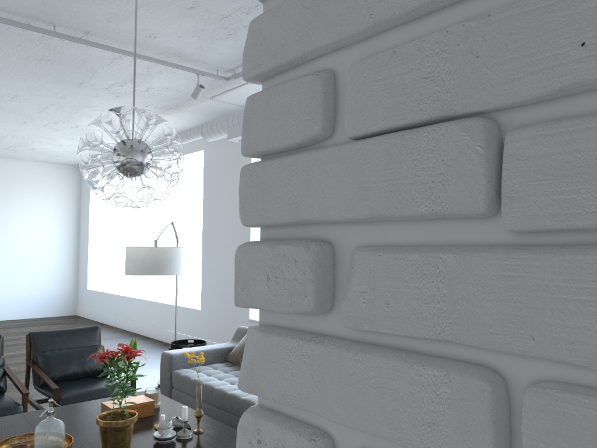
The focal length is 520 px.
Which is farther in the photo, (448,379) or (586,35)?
(448,379)

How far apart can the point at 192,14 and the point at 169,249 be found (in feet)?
5.86

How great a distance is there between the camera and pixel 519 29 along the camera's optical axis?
304 millimetres

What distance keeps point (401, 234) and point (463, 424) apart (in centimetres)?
13

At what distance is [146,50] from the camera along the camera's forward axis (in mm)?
4627

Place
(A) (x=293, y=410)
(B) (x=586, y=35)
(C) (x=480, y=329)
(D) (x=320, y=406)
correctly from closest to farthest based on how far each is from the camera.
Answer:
(B) (x=586, y=35) < (C) (x=480, y=329) < (D) (x=320, y=406) < (A) (x=293, y=410)

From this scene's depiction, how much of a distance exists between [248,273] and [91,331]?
500cm

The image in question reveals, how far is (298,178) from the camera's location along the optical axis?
44 centimetres

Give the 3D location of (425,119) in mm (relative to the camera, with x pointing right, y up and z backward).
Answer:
(87, 71, -353)

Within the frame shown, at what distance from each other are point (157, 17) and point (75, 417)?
9.52ft

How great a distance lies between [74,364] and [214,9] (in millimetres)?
3240

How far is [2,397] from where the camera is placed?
400 centimetres

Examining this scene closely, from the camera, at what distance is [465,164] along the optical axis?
1.05 ft

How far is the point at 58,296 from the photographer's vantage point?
10.9 meters

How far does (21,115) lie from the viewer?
6.98m

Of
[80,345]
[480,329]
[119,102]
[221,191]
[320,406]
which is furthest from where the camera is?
[221,191]

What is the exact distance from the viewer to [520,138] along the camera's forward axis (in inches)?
11.8

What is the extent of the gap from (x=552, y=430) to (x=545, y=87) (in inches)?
7.5

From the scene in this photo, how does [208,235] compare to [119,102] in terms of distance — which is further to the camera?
[208,235]

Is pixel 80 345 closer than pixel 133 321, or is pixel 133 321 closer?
pixel 80 345

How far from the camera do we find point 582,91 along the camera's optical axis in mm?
286

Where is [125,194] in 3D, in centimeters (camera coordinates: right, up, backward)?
(-91, 15, -270)

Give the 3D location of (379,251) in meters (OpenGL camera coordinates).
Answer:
(0.06, -0.02, -0.38)
